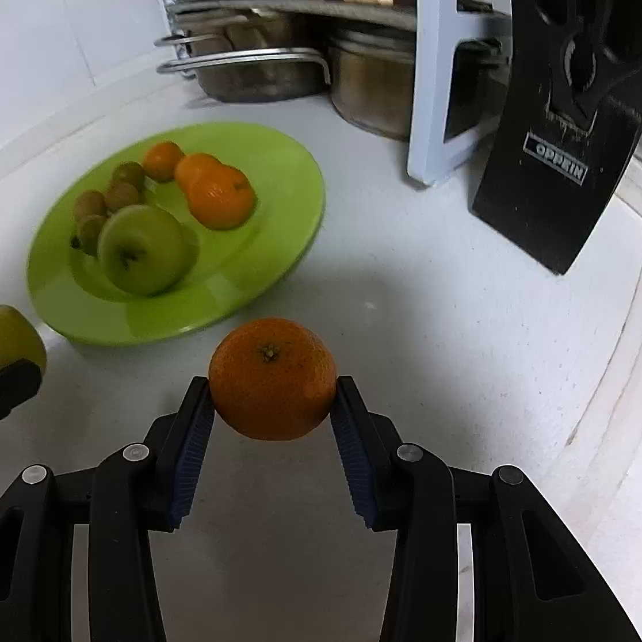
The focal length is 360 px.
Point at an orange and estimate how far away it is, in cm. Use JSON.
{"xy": [271, 370], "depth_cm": 10.1}
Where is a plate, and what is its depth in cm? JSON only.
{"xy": [239, 264], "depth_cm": 19.7}
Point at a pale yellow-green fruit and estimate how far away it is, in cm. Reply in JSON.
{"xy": [0, 336], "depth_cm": 12.3}
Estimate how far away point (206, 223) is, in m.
0.22
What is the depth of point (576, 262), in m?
0.18
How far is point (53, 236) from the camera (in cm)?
23.8
